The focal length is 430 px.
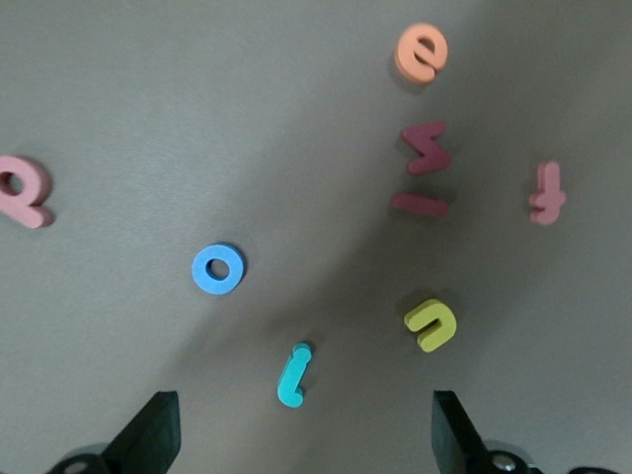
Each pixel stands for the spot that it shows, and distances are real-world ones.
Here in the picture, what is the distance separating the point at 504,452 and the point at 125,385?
0.612ft

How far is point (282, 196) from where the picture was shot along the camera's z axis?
21.7cm

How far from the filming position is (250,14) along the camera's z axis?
0.673 feet

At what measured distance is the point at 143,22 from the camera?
0.660ft

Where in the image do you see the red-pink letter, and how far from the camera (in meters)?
[16, 189], 0.204 meters

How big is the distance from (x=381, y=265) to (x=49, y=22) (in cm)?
19.4

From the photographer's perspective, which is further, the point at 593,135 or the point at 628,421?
the point at 628,421

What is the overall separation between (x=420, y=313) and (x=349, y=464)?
9.7 cm

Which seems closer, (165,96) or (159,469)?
(159,469)

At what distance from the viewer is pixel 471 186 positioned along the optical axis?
226 millimetres

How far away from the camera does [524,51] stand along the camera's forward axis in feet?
0.723

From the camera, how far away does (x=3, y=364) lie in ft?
0.702

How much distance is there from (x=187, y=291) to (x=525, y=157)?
19.2 centimetres

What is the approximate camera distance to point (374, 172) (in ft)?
0.723

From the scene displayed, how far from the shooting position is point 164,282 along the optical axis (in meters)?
0.217

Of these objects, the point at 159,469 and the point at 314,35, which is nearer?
the point at 159,469

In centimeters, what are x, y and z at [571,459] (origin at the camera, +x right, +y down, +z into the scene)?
(15.7, 13.7, 25.4)

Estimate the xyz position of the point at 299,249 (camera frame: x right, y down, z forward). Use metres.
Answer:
(-0.008, 0.006, 0.221)
